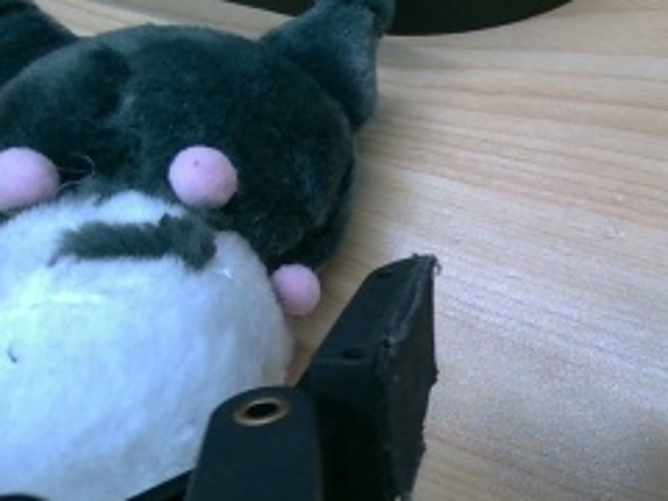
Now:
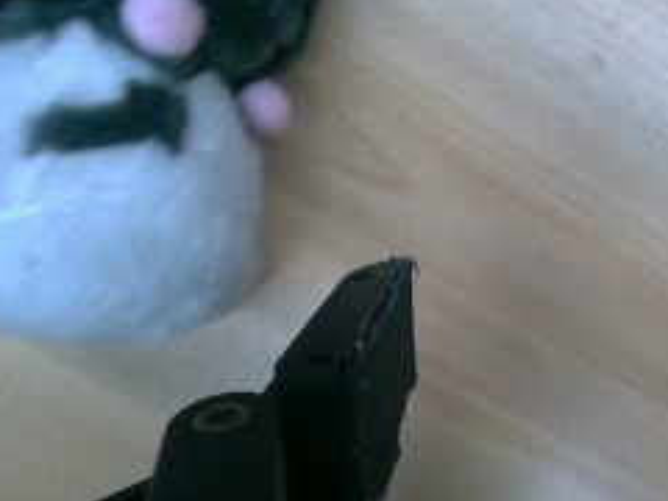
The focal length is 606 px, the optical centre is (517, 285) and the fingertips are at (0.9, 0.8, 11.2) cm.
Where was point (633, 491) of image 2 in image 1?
out of view
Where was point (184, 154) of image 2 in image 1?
[201, 272]
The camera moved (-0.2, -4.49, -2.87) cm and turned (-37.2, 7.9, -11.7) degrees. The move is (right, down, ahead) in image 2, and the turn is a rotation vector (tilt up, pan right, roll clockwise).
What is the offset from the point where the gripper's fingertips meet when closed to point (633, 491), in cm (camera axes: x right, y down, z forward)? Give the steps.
Match in image 1: out of view, so can't triangulate
Depth ≈ 15.3 cm
Right of the camera = (x - centre x) * depth / focal length = (633 - 517) * 15.3 / 606 = 2.9 cm
Down from the camera = (y - centre y) * depth / focal length = (491 - 285) * 15.3 / 606 = 5.2 cm
From the fingertips = (right, down, depth) - fingertips = (2.9, 5.2, 15.3) - (0.9, 0.8, 11.2) = (2.0, 4.4, 4.1) cm
If I closed now, would that point be between the fingertips? no
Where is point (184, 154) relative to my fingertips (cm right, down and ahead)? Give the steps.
Match in image 1: (201, 272)
Lens distortion: small
Without the rotation = (201, 272) rotated by (37.2, -7.9, 11.7) degrees = (11, -346)
Shift in y = -346 - 154 = -500 px
Pixels from centre = -346 - 285 = -631 px
Depth = (focal length * move down - pixels from centre * move ahead) / shift = (606 * (-4.49) - (-631) * (-2.87)) / (-500) = (-2720.94 - 1810.97) / (-500) = -4531.91 / (-500) = 9.1 cm
Right of the camera = (x - centre x) * depth / focal length = (184 - 517) * 9.1 / 606 = -5.0 cm
Down from the camera = (y - centre y) * depth / focal length = (154 - 285) * 9.1 / 606 = -2.0 cm
From the fingertips = (right, down, depth) - fingertips = (-5.0, -2.0, 9.1) - (0.9, 0.8, 11.2) = (-5.9, -2.8, -2.1) cm
If I closed now, would that point be between the fingertips? no
